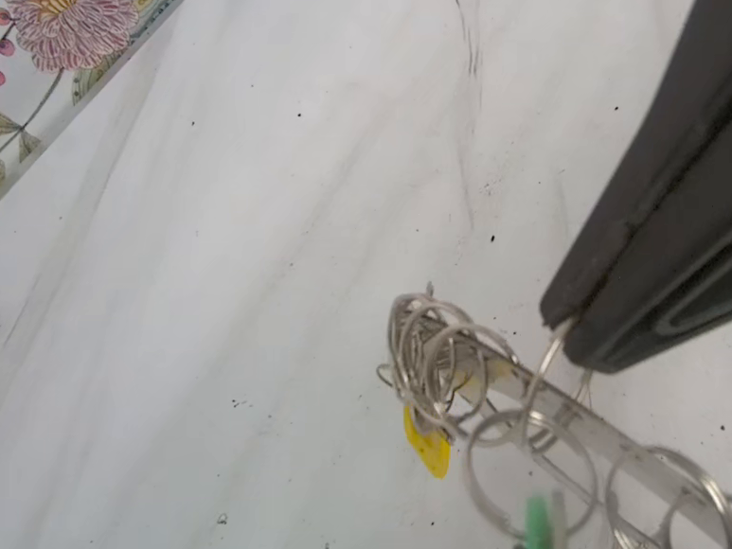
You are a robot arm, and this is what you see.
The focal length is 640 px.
(1) The surface at (311, 413) is less than 14 cm from camera, true?
A) Yes B) No
Solution: B)
(2) What's the distance from my viewpoint to the surface at (510, 224)?
A) 22.0 cm B) 31.8 cm C) 15.2 cm D) 10.5 cm
Solution: B)
(3) how far away is the surface at (300, 374) from the camera in this shot
A) 6.9 cm B) 33.2 cm C) 72.9 cm D) 15.1 cm
Solution: B)
(4) Between the surface at (300, 374) and the surface at (38, 284), how far is it?
A) 36.8 cm B) 19.2 cm C) 70.4 cm
Solution: B)
(5) What's the camera's distance to the surface at (606, 197)?
A) 16.5 cm B) 8.4 cm
Solution: B)
(6) What distance separates the surface at (220, 155) from the camera?
A) 43.3 cm B) 105.6 cm C) 67.6 cm
Solution: A)
(7) I'd like to know the distance between the surface at (510, 224) and the surface at (24, 26).
A) 26.7 cm B) 38.2 cm
Solution: B)
(8) Give me the depth of the surface at (24, 26).
A) 51.6 cm B) 91.7 cm
Solution: A)
